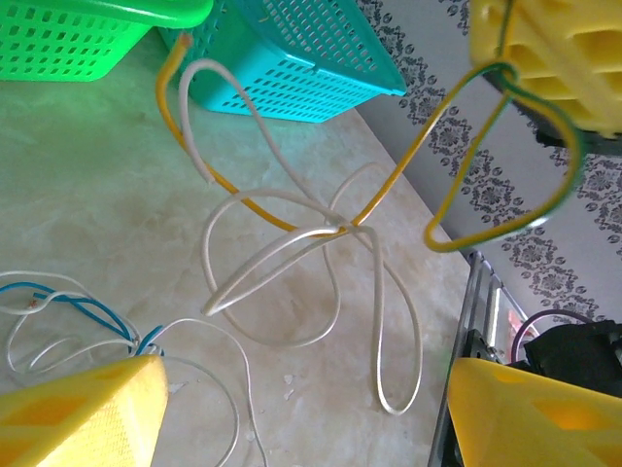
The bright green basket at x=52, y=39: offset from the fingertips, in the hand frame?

13.2 cm to the left, 7.8 cm up, 15.0 cm forward

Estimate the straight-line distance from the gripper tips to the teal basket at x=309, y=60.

24.3 cm

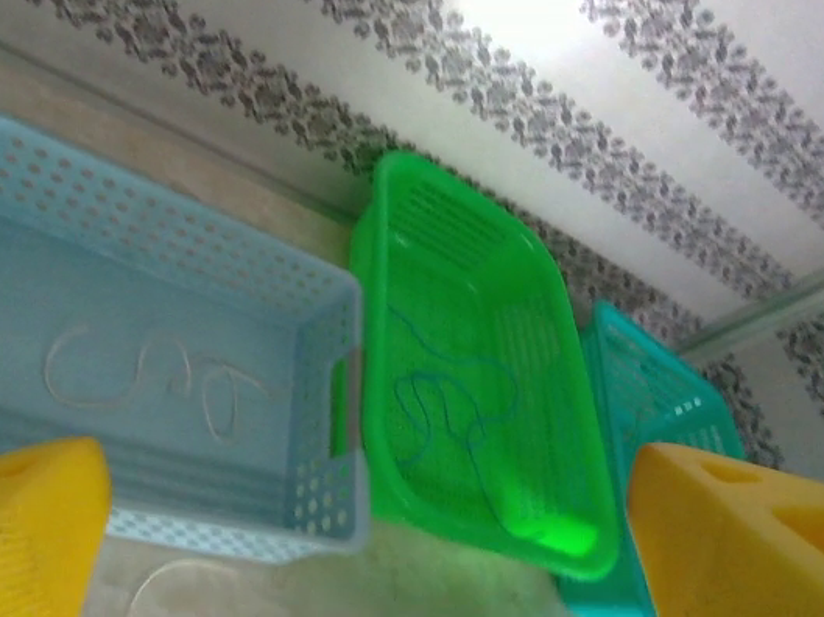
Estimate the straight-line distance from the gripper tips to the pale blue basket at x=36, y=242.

40.8 cm

